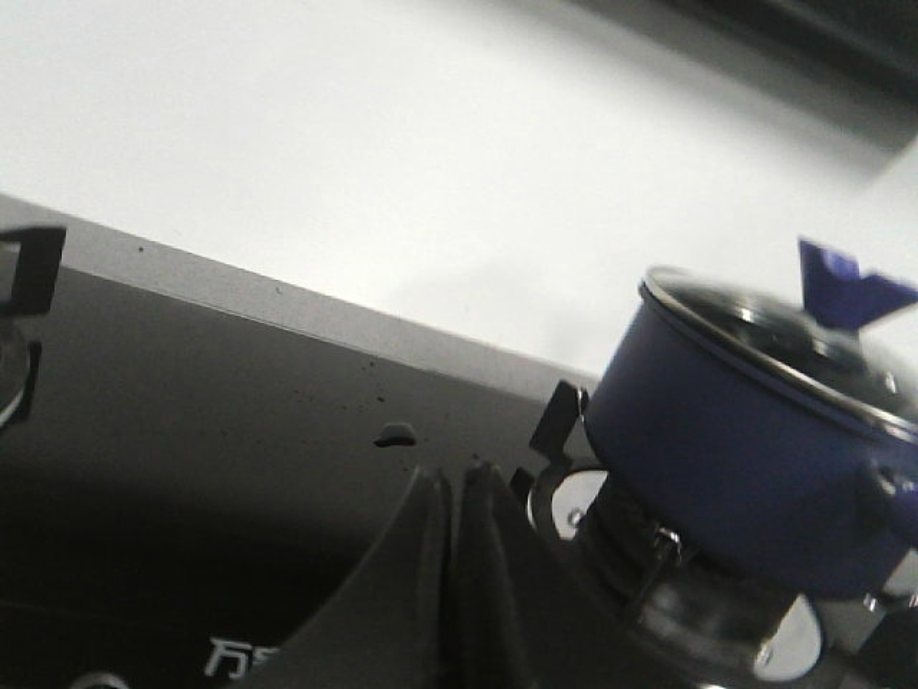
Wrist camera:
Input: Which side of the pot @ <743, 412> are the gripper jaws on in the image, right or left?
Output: left
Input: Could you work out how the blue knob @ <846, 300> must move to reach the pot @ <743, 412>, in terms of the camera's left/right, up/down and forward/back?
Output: 5.8cm to the left / 4.5cm down / 3.2cm back
